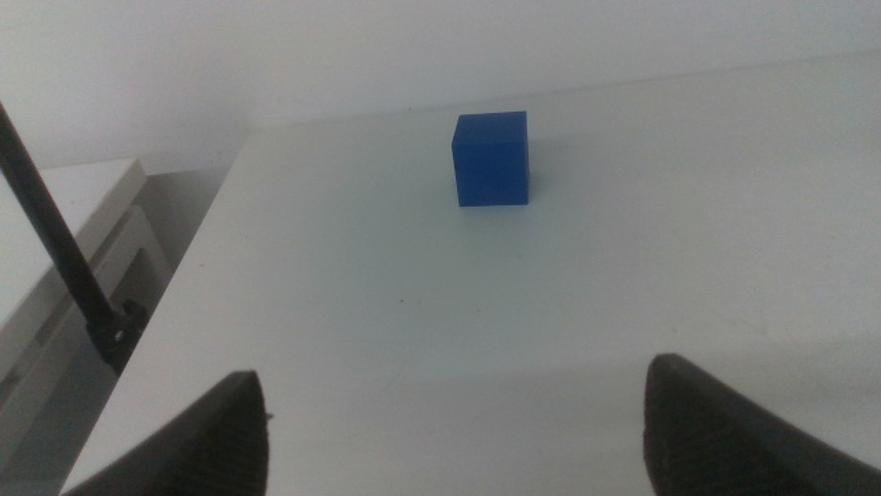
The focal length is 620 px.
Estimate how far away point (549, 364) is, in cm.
30.9
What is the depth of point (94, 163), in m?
0.64
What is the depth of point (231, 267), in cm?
41.6
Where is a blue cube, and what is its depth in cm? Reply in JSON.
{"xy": [492, 157], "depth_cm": 40.9}
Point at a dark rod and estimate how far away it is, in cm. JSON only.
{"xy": [57, 241], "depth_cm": 41.2}
